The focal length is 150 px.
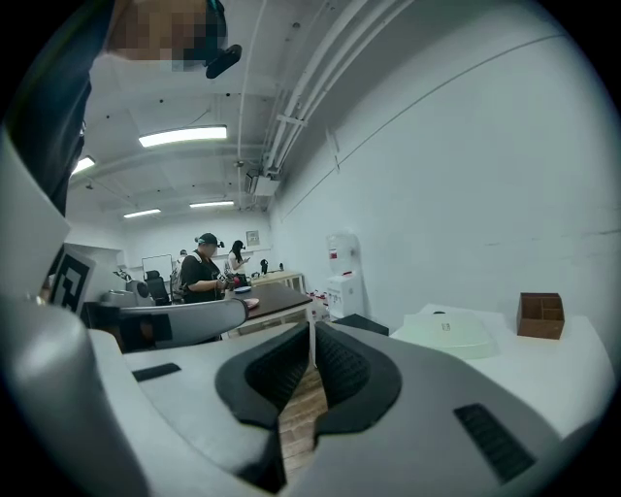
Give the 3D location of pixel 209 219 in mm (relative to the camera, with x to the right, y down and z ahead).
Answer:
(-3488, -935, 4430)

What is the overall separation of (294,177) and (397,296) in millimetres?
2775

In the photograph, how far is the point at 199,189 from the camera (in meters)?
3.493

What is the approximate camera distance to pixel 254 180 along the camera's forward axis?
2.979 m

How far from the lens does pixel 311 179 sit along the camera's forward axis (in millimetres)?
2238

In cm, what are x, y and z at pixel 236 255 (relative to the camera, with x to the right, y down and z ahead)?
(-157.9, 19.1, 293.3)

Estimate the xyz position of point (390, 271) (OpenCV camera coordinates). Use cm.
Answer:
(71.7, 21.8, 119.6)

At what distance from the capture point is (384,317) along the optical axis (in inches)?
50.12

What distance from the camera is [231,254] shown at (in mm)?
2910

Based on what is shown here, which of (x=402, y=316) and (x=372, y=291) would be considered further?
(x=372, y=291)

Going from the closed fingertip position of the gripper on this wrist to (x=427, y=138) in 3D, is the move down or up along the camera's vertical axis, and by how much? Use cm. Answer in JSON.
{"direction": "up", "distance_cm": 80.8}

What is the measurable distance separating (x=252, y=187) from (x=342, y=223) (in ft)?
8.644

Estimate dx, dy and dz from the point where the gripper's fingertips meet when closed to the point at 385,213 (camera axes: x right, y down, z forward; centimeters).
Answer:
(66.7, -34.8, 106.8)

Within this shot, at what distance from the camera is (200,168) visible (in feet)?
8.960

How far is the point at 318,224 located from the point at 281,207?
1.965 meters

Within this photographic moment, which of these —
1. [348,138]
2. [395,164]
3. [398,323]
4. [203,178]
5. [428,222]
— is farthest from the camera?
[203,178]

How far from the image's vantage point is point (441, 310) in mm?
605

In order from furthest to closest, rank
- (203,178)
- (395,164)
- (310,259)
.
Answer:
(203,178), (310,259), (395,164)

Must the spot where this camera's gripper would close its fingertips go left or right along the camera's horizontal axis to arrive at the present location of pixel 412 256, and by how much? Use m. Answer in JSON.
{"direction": "right", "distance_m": 0.800}

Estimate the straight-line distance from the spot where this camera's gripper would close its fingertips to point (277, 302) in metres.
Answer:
1.299

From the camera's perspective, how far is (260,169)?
9.595 ft

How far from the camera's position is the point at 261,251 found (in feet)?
17.122

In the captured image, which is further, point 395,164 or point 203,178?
point 203,178

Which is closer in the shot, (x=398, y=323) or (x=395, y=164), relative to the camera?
(x=395, y=164)

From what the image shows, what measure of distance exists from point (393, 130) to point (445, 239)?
946 millimetres

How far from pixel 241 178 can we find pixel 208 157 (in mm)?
1027

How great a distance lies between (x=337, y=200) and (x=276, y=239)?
3346 mm
